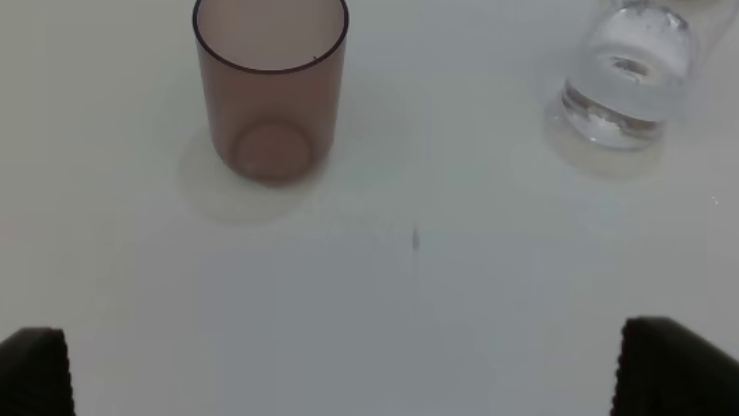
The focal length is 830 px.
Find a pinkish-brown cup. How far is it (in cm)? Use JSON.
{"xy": [271, 75], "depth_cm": 33.3}
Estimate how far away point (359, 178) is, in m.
0.41
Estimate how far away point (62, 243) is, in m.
0.39
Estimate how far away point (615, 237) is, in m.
0.40
